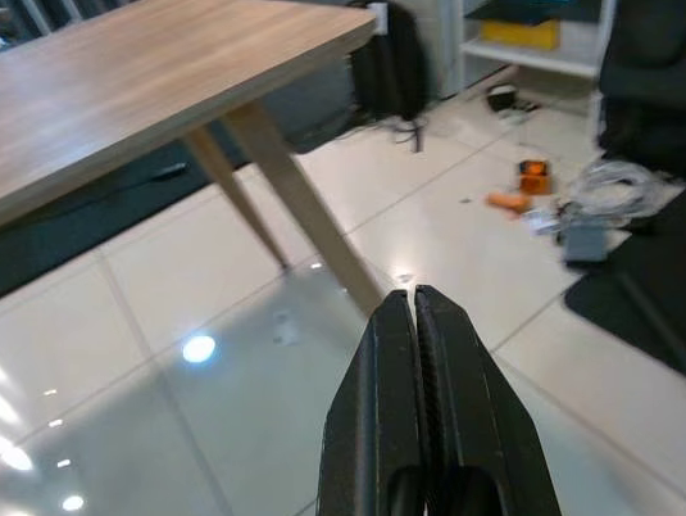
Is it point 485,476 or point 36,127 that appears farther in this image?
point 36,127

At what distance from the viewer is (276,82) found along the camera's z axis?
497mm

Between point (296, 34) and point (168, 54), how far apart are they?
0.539 ft

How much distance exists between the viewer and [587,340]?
3.233 ft

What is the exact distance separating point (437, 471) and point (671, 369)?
3.326 ft

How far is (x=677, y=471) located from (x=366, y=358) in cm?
92.9

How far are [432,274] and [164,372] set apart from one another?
25.77 inches

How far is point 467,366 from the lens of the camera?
80 mm

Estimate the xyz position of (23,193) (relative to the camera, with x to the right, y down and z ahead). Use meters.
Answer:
(-0.247, -0.050, 0.405)

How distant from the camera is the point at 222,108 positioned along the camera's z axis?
476 mm

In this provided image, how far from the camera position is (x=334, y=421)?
0.248ft

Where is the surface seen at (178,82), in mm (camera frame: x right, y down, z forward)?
(-163, -174, 512)

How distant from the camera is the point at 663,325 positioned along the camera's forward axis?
917 mm

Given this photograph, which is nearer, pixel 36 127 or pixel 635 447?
pixel 36 127

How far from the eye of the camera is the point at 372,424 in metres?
0.070

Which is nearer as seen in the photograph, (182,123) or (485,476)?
(485,476)

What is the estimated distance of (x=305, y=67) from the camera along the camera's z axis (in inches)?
19.85

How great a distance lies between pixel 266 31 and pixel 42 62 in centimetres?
38.4

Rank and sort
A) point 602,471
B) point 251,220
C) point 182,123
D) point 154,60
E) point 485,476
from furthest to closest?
point 251,220, point 602,471, point 154,60, point 182,123, point 485,476

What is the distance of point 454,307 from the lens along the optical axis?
3.79 inches

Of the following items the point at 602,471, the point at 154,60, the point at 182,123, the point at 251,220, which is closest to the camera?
the point at 182,123

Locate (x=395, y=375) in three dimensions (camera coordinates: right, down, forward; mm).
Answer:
(8, 17, 78)

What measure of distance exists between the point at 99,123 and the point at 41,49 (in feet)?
1.544
